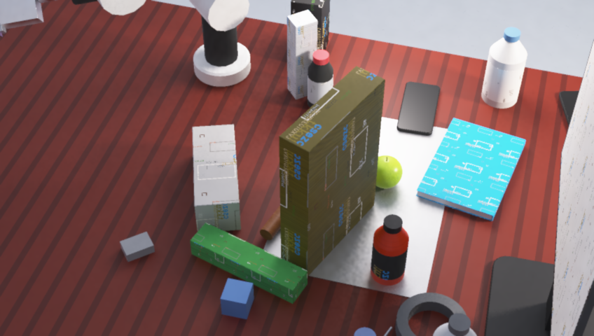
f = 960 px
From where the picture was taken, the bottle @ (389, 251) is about 1.50 meters away.
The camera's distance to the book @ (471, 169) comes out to 1.73 meters.
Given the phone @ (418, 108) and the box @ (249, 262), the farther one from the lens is the phone.
